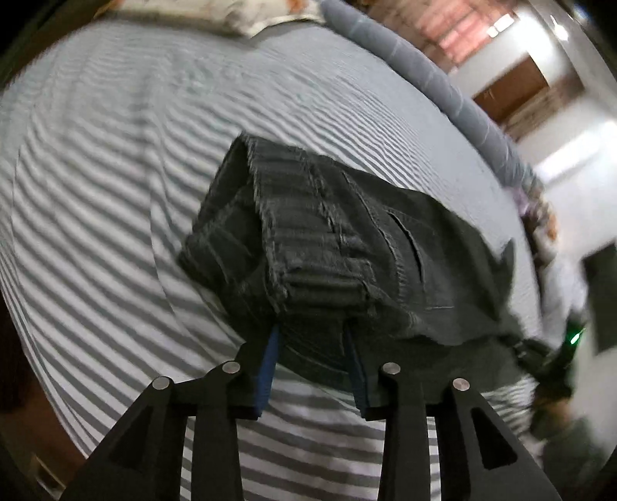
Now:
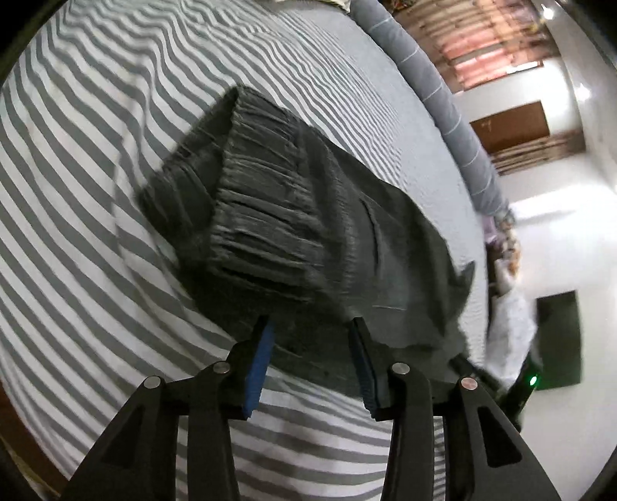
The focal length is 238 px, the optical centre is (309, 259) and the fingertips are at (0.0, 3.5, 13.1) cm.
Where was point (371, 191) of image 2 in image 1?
[394, 202]
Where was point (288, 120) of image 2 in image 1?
[299, 156]
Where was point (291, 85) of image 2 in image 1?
[292, 118]
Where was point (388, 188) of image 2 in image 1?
[408, 194]
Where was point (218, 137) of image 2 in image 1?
[239, 189]
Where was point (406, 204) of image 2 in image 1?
[429, 204]
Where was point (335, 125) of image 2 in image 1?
[344, 145]
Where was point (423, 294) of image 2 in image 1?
[467, 288]
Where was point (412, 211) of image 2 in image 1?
[437, 210]
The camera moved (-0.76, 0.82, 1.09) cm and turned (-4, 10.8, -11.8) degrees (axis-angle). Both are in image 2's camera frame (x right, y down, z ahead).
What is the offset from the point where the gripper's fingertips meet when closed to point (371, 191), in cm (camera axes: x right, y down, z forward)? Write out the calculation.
In image 1: (394, 202)
Lens distortion: too large to triangulate
Depth by eye ≈ 25.0 cm
Right of the camera ≈ 6.9 cm
Down from the camera ≈ -7.6 cm
From the fingertips = (right, down, depth) - fingertips = (6.9, -7.6, 25.0) - (0.0, 3.5, 13.1) = (6.9, -11.1, 11.9) cm
Between the fingers? no
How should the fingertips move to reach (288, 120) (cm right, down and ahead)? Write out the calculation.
In image 1: (299, 156)
Lens distortion: too large to triangulate
Depth by eye ≈ 17.3 cm
Right of the camera ≈ -1.8 cm
Down from the camera ≈ -11.7 cm
From the fingertips = (right, down, depth) - fingertips = (-1.8, -11.7, 17.3) - (0.0, 3.5, 13.1) = (-1.8, -15.2, 4.2) cm
Between the fingers? no
